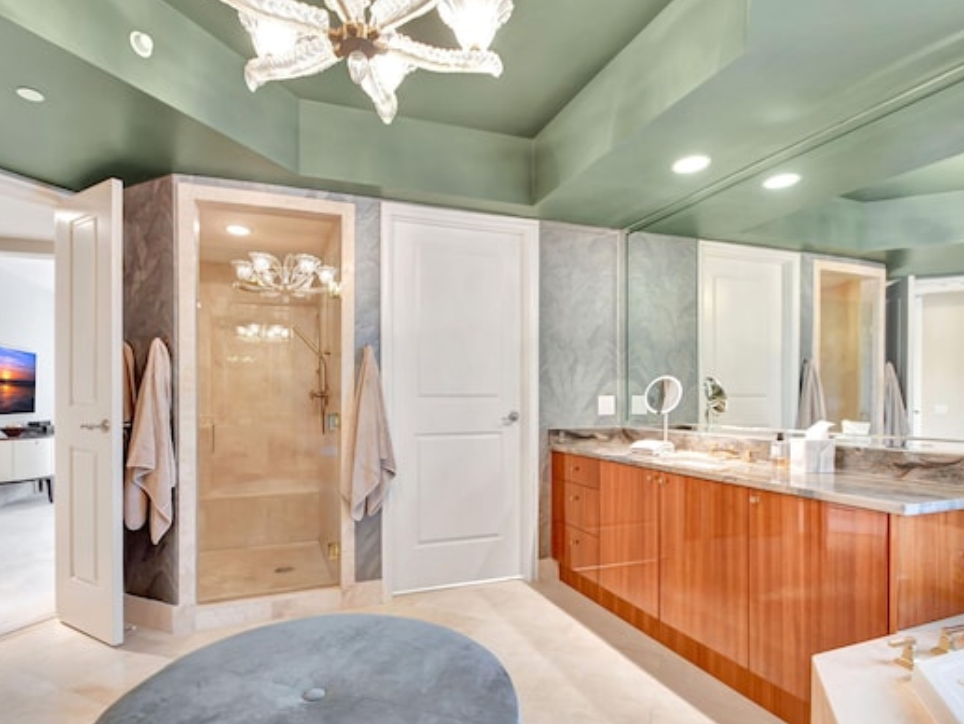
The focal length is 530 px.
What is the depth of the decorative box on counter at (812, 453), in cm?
207.2
